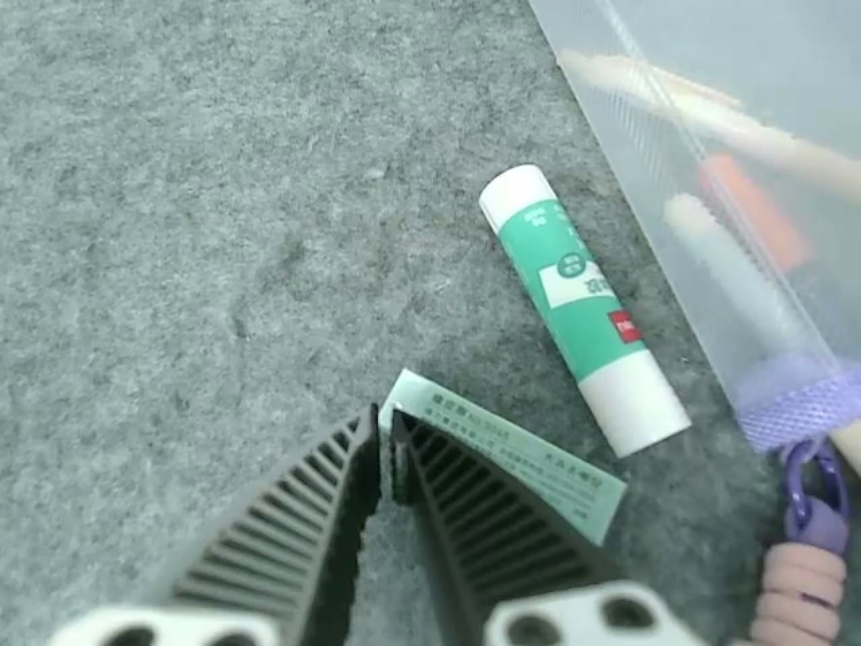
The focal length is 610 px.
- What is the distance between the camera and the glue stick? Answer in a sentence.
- The photo places the glue stick at a depth of 14.4cm.
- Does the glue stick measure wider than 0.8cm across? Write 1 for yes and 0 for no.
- 1
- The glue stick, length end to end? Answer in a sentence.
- The estimated length of the glue stick is 8.0cm.
